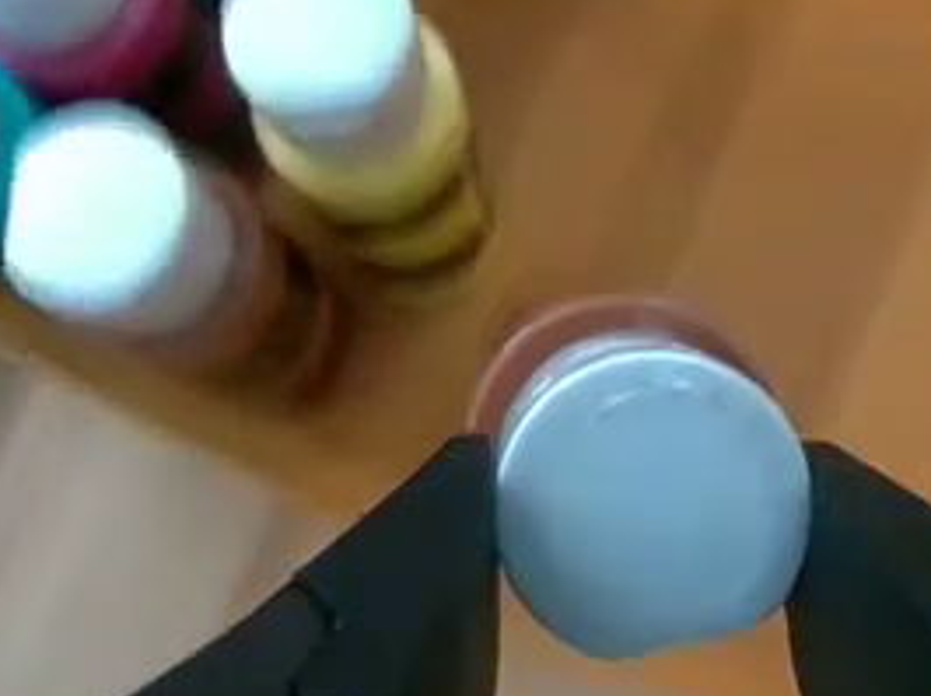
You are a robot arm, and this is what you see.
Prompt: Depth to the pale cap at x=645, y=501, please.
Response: around 0.096 meters

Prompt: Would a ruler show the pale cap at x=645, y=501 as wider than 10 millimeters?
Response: yes

